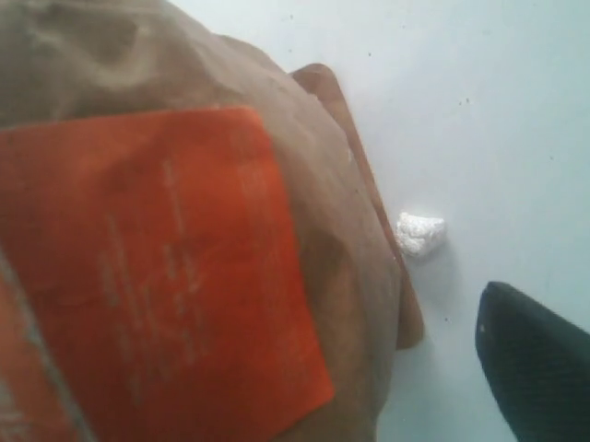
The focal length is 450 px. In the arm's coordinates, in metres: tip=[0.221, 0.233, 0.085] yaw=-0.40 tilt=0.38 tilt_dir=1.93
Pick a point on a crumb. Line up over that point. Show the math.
Crumb: at (419, 233)
Spot straight below the gripper: (334, 263)
Error right in the image ≈ 0.033 m
Error up in the image ≈ 0.015 m
Image right, in the arm's axes = (cos(yaw), sin(yaw)) = (cos(-0.40), sin(-0.40)) = (0.921, -0.389)
Image up, in the arm's axes = (-sin(yaw), cos(yaw)) = (0.389, 0.921)
Move = error right * image right + error up * image up = 0.033 * (0.921, -0.389) + 0.015 * (0.389, 0.921) = (0.036, 0.001) m
New position = tip + move = (0.221, 0.233) + (0.036, 0.001) = (0.257, 0.234) m
Distance to move = sqrt(0.036^2 + 0.001^2) = 0.036 m
Already lined up (within 0.02 m)? 0.036 >= 0.02, so no
